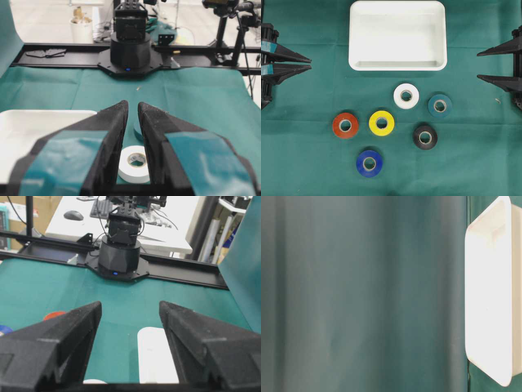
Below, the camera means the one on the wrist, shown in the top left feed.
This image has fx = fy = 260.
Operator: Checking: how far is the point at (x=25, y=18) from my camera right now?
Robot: 3.673 m
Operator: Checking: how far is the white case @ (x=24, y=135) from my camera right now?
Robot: 0.550 m
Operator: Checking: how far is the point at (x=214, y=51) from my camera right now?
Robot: 0.928 m
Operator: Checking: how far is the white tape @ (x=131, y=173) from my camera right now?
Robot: 0.450 m
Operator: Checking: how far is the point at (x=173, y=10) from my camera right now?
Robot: 3.888 m
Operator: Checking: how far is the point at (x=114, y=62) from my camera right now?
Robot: 0.786 m
